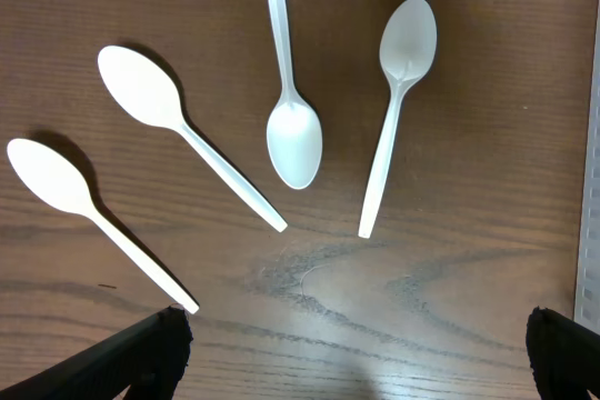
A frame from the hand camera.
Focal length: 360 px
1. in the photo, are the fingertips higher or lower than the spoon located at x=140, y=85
lower
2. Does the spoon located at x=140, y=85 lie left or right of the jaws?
left
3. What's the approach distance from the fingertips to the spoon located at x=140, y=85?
approximately 18.3 centimetres
